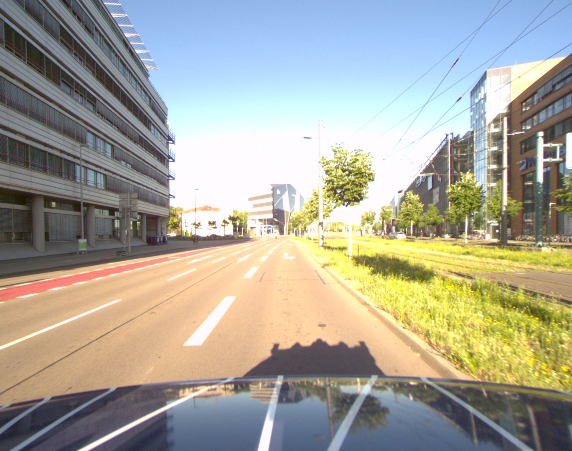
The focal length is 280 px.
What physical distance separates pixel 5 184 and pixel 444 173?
250ft

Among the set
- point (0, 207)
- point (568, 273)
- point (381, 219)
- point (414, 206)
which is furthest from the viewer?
point (381, 219)

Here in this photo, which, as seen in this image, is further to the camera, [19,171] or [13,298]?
[19,171]

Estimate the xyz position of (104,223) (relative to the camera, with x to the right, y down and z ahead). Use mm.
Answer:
(-18186, -206, 27481)

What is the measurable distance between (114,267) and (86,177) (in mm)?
12417

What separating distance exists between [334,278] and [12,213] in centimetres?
2054

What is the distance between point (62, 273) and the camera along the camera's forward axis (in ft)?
44.1

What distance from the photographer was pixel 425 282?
8.08m

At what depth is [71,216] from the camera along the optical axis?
22694mm

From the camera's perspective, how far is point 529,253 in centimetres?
1742

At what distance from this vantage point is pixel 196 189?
43121 mm

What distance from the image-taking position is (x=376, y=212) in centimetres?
5638

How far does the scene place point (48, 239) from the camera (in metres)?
20.1

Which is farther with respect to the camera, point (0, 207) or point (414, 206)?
point (414, 206)

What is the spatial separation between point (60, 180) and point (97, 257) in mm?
6058

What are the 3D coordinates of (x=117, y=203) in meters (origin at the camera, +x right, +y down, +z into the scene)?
(-17.11, -2.23, 28.03)

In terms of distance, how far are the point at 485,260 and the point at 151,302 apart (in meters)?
17.0

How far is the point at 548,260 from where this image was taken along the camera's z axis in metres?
14.2

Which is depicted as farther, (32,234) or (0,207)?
(32,234)

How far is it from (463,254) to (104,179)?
101 feet

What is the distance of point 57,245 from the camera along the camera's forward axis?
20.7 m

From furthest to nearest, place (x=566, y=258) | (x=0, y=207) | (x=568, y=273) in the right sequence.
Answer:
(x=0, y=207) > (x=566, y=258) > (x=568, y=273)

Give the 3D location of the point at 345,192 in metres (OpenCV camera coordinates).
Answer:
(2.58, -1.45, 12.33)
